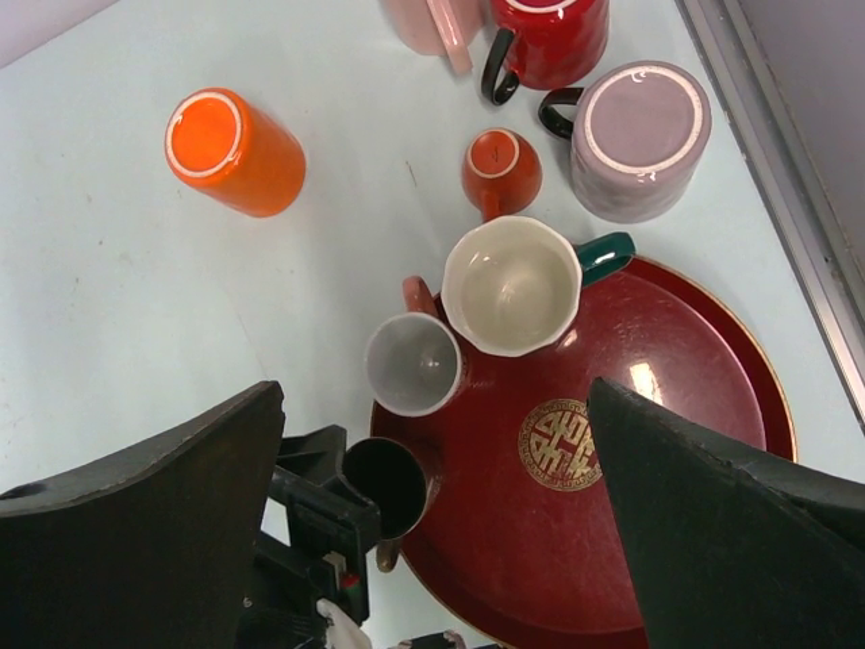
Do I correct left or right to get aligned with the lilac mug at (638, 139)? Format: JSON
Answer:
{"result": "right"}
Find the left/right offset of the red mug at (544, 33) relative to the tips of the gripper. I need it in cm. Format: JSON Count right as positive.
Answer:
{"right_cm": 7.4}
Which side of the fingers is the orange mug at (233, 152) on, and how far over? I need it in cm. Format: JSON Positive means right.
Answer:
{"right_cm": -15.7}
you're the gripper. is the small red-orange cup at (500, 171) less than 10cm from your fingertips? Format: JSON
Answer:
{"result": false}
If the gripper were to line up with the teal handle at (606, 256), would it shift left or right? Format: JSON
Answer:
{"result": "right"}
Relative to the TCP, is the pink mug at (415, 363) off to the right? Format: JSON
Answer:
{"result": false}
